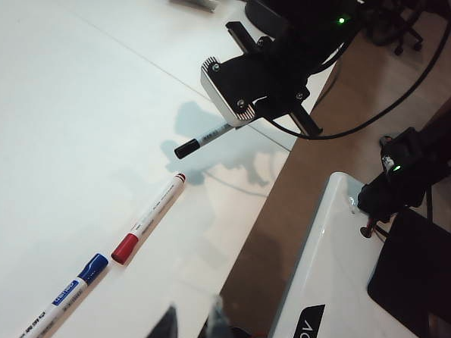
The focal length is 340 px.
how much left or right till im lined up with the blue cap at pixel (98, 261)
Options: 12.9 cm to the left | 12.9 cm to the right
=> 12.9 cm to the left
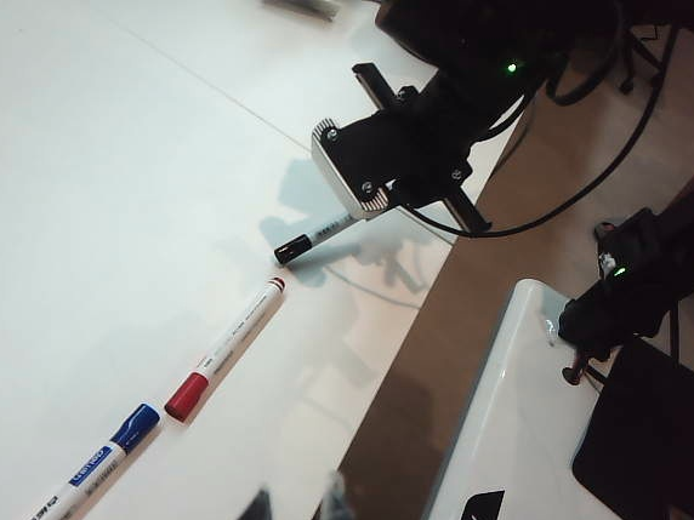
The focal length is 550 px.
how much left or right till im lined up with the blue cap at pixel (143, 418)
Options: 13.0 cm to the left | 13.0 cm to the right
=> 13.0 cm to the left
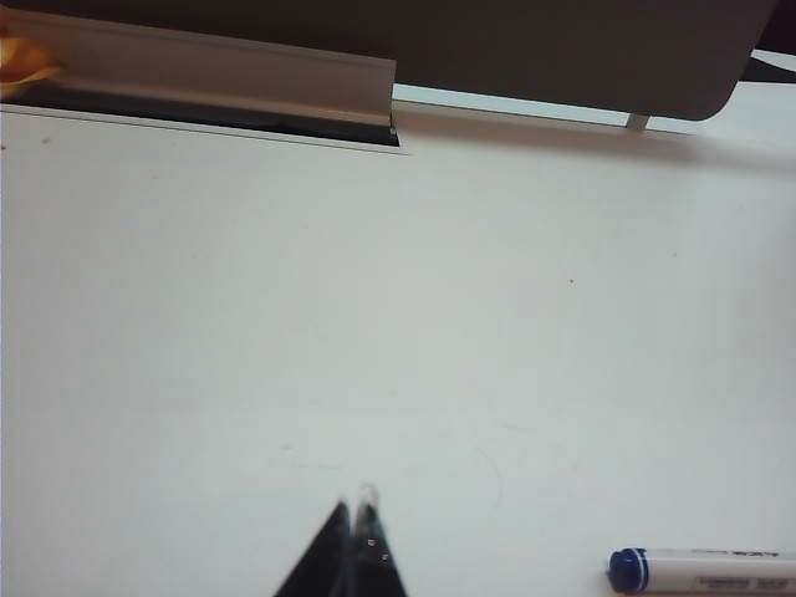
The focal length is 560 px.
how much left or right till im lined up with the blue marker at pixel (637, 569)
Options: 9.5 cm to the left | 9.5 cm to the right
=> 9.5 cm to the right
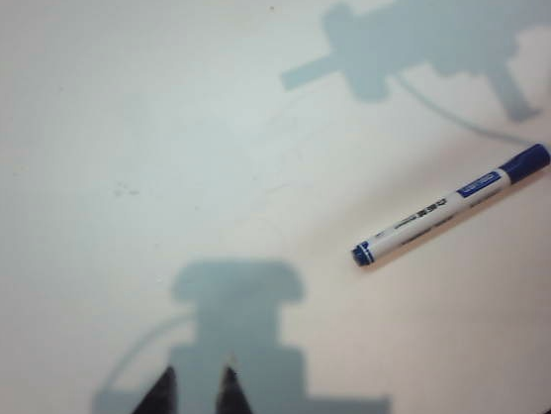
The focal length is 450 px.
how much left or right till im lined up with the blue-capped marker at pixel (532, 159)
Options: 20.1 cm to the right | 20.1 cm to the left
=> 20.1 cm to the right
